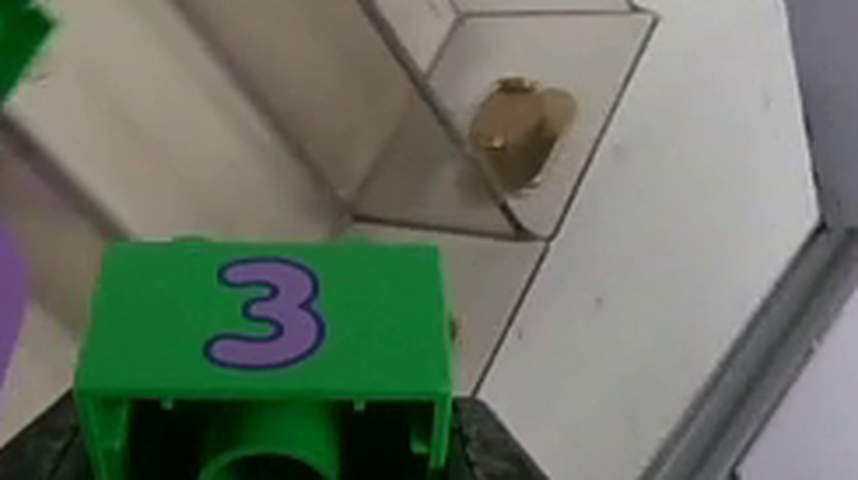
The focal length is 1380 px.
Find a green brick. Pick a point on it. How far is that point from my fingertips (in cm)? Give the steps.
Where the fingertips would meet: at (277, 424), depth ≈ 14.9 cm
Green brick: at (264, 387), depth ≈ 12.3 cm
Forward = object depth - fingertip depth = 12.3 - 14.9 = -2.6 cm
Right of the fingertips ≈ 0.0 cm
Down from the fingertips ≈ -0.6 cm
Distance = sqrt(forward^2 + right^2 + down^2) = sqrt((-2.6)^2 + 0.0^2 + (-0.6)^2) = 2.7 cm
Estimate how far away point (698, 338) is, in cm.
57.5
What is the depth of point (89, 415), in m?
0.124
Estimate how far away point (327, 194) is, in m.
0.387
